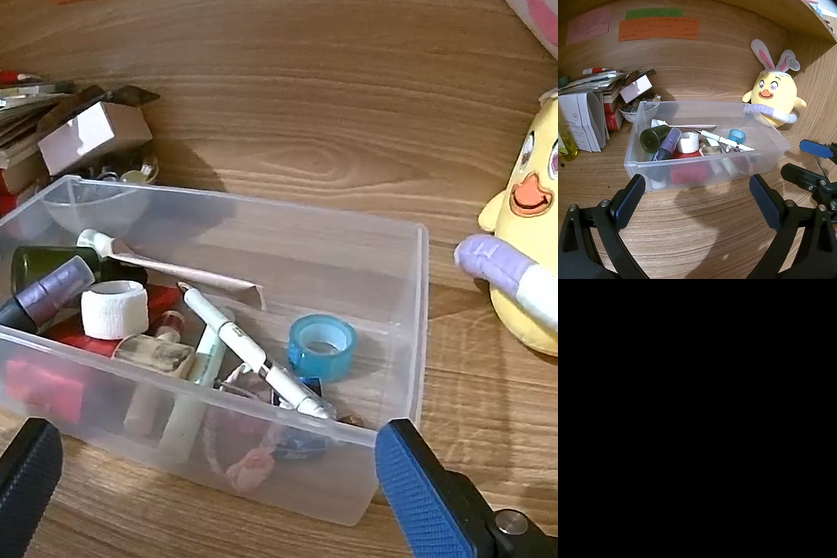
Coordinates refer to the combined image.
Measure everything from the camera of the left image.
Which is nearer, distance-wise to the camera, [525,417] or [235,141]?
[525,417]

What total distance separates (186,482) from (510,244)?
0.227 meters

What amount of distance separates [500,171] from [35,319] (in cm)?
35.9

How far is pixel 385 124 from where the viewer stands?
0.358m

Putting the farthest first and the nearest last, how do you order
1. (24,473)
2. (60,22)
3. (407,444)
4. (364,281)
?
(60,22), (364,281), (407,444), (24,473)

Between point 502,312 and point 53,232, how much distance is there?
0.313 meters

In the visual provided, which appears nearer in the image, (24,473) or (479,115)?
(24,473)

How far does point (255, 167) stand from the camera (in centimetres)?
40.6

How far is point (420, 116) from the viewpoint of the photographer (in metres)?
0.348

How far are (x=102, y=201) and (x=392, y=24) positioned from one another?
256 mm

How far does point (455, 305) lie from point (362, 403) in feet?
0.412

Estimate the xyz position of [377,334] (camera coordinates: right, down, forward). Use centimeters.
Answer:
(6.5, 3.5, 30.2)

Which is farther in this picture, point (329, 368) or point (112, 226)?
point (112, 226)

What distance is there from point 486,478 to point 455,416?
0.043 meters

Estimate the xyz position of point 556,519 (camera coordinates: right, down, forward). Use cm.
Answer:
(14.6, 11.7, 18.5)

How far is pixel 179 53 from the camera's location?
36.2cm

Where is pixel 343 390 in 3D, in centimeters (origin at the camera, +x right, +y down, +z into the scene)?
(3.8, 6.3, 26.1)

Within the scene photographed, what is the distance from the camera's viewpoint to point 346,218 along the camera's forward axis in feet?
0.917

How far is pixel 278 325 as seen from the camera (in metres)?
0.306

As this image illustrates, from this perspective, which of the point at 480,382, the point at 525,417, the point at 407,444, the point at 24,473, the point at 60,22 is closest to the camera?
the point at 24,473

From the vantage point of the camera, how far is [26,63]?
15.25 inches

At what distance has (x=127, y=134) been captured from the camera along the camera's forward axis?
1.189ft

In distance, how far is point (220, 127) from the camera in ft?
1.285
